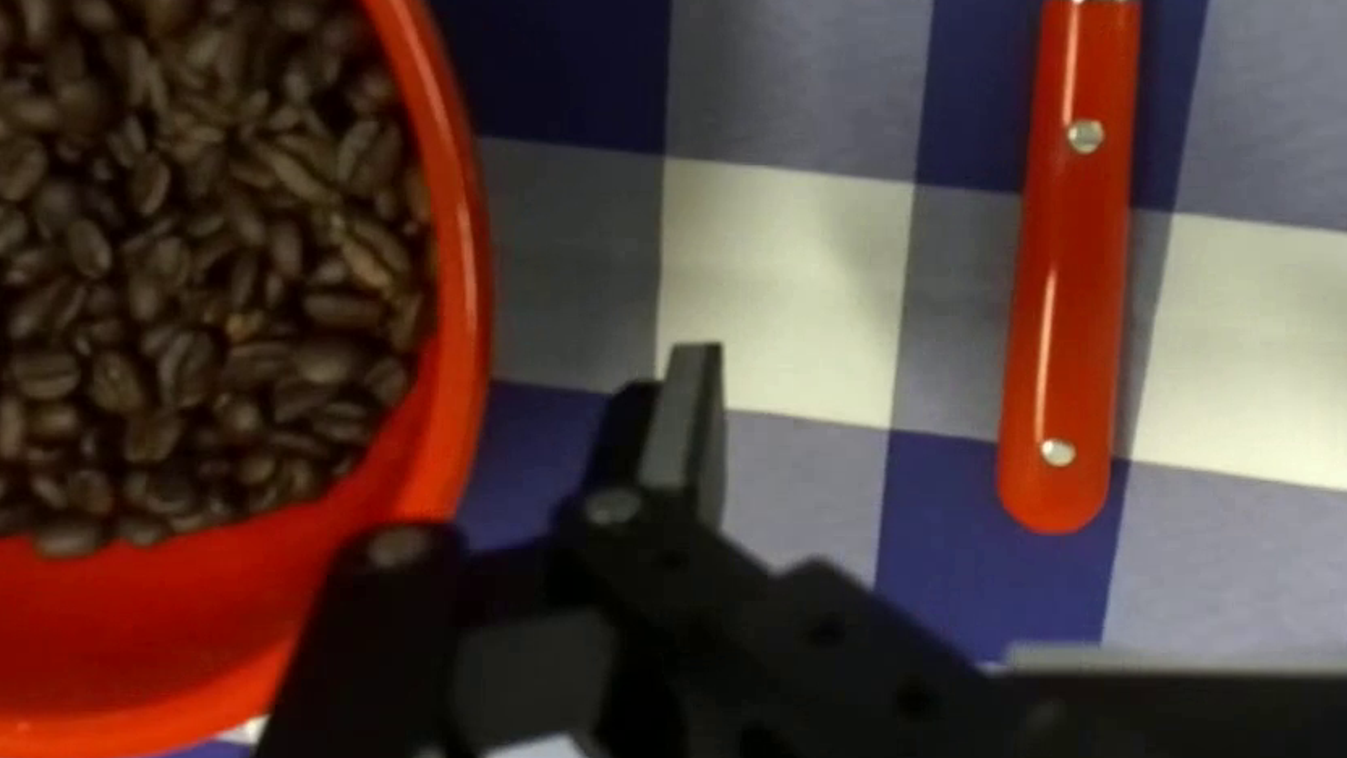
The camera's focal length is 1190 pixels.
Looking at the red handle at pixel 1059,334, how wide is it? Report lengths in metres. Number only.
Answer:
0.016
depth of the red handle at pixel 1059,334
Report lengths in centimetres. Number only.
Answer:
18.6
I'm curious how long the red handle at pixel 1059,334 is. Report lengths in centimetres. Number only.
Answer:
8.6
